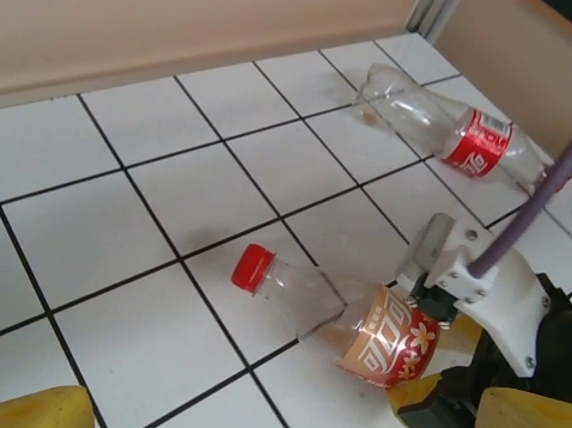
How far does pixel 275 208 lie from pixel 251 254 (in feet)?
0.425

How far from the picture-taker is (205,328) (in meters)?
0.338

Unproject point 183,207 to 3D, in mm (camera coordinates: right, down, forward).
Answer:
(-86, -5, 397)

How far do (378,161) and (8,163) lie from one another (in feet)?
1.131

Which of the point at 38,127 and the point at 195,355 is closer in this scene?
the point at 195,355

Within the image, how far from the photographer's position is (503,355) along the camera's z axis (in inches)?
9.40

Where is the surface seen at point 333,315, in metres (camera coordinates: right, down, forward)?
(0.029, 0.063, 0.294)

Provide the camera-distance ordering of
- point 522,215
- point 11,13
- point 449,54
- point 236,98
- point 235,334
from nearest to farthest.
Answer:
1. point 522,215
2. point 235,334
3. point 11,13
4. point 236,98
5. point 449,54

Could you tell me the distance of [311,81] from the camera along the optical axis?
0.556 meters

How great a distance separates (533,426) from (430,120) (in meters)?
0.479

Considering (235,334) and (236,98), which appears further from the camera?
(236,98)

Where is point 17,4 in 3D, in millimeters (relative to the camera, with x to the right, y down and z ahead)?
(-220, -172, 390)

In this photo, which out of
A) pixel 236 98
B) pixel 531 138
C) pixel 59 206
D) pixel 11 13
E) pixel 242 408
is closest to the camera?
pixel 242 408

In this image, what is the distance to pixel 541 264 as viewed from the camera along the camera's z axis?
0.483 metres

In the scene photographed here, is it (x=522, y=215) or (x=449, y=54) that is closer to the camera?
(x=522, y=215)

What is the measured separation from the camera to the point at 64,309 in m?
0.316

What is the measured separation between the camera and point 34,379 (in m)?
0.285

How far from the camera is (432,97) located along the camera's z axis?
1.685ft

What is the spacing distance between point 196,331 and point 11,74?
0.968ft

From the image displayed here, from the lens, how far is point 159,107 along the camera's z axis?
460mm

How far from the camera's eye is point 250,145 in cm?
46.4

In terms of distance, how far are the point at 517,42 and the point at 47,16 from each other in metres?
0.586

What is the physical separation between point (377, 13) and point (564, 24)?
23.9 cm
